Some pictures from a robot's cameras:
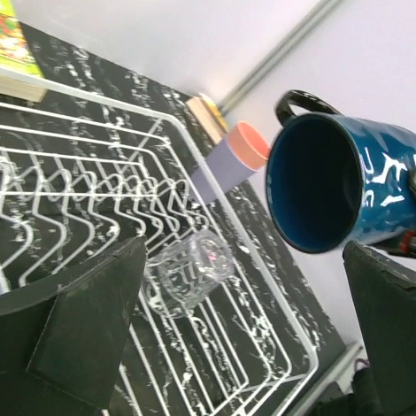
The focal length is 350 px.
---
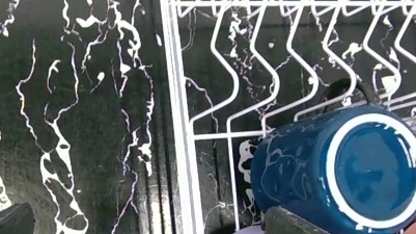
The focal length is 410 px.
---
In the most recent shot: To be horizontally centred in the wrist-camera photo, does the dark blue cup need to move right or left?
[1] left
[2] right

[1] left

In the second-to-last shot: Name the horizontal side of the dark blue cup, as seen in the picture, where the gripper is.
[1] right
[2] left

[2] left

